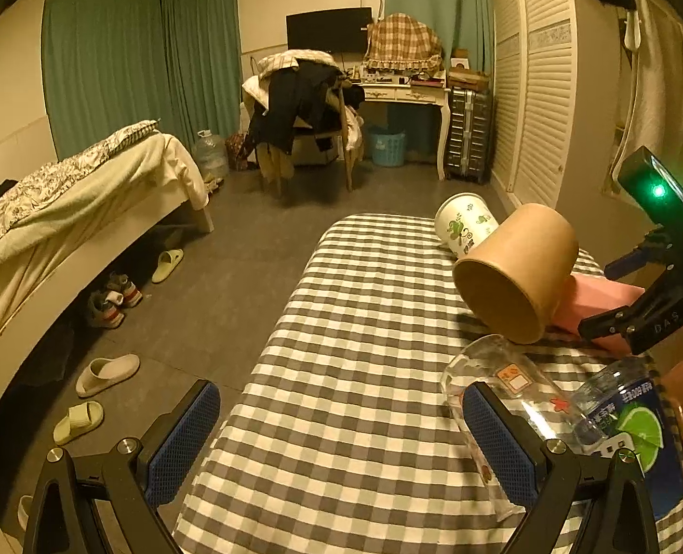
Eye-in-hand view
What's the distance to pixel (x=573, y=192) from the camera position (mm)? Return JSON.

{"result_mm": 848}

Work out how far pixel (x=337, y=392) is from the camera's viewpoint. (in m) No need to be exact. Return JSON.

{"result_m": 0.19}

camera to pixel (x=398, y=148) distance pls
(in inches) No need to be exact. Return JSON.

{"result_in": 86}

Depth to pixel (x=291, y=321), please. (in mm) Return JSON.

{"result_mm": 252}

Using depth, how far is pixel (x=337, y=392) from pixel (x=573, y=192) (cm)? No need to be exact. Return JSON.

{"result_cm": 118}

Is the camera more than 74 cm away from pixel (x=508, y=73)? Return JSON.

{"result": true}

